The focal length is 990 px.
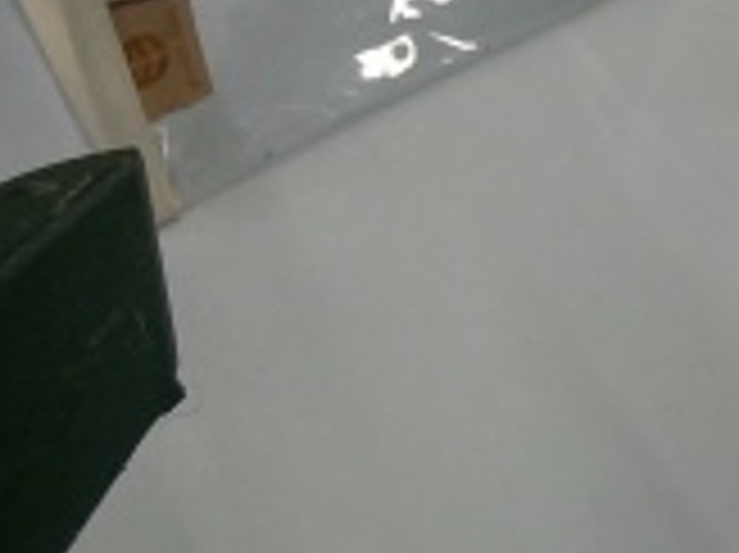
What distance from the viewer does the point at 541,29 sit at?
0.27 meters

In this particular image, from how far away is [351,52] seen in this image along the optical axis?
27.6 centimetres

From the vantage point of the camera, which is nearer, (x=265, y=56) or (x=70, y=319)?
(x=70, y=319)

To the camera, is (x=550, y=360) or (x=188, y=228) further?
(x=188, y=228)

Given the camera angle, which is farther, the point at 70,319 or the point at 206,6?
the point at 206,6

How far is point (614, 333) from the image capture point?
21.4 cm

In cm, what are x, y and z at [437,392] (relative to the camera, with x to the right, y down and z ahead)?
(1.5, 2.5, 21.8)

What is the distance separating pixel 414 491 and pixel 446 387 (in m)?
0.02

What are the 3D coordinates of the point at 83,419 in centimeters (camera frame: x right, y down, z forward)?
(-2.1, 1.1, 8.2)

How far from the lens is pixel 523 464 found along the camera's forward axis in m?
0.20

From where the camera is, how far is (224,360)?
23.5cm

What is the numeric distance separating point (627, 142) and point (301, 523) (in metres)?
0.12

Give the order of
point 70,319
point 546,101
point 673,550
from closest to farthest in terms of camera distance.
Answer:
1. point 70,319
2. point 673,550
3. point 546,101

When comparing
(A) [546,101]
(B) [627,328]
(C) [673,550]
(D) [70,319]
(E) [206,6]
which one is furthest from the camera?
(E) [206,6]

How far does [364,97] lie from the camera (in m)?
0.27

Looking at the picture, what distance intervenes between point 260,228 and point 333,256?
0.070 ft

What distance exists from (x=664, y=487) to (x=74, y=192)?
0.477ft

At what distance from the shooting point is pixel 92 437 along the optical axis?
8.3 cm

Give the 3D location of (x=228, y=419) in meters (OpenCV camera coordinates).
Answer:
(-0.029, 0.030, 0.227)

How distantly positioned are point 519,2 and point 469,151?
5.3cm

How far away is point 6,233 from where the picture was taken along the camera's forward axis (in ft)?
0.26

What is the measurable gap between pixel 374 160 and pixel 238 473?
0.275ft

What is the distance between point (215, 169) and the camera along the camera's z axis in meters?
0.26
